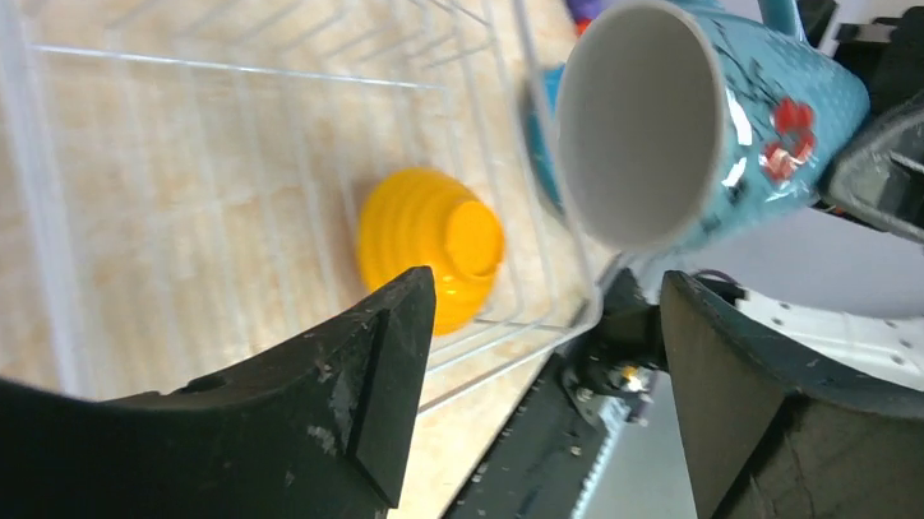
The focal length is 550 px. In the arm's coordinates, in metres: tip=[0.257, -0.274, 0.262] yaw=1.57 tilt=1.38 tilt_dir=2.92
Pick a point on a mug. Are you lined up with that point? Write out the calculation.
Mug: at (712, 111)
Spot straight below the gripper: (200, 367)
Error right in the picture ≈ 0.015 m
Error up in the picture ≈ 0.043 m
Picture right, in the arm's axes = (cos(yaw), sin(yaw)) = (cos(1.57), sin(1.57)) = (0.001, 1.000)
Picture up, in the arm's axes = (-sin(yaw), cos(yaw)) = (-1.000, 0.001)
Move = error right · picture right + error up · picture up = 0.015 · (0.001, 1.000) + 0.043 · (-1.000, 0.001) = (-0.043, 0.015) m
Target = tip + move = (0.257, -0.274) + (-0.043, 0.015) = (0.214, -0.259) m
Distance to move = √((-0.043)² + 0.015²) = 0.046 m
Lined up (within 0.02 m)? 0.046 ≥ 0.02, so no
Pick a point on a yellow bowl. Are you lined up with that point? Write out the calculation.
Yellow bowl: at (428, 225)
Spot straight below the gripper: (200, 367)
Error right in the picture ≈ 0.093 m
Error up in the picture ≈ 0.097 m
Picture right, in the arm's axes = (cos(yaw), sin(yaw)) = (cos(1.57), sin(1.57)) = (0.001, 1.000)
Picture up, in the arm's axes = (-sin(yaw), cos(yaw)) = (-1.000, 0.001)
Move = error right · picture right + error up · picture up = 0.093 · (0.001, 1.000) + 0.097 · (-1.000, 0.001) = (-0.097, 0.093) m
Target = tip + move = (0.257, -0.274) + (-0.097, 0.093) = (0.160, -0.181) m
Distance to move = √((-0.097)² + 0.093²) = 0.134 m
Lined up (within 0.02 m)? 0.134 ≥ 0.02, so no
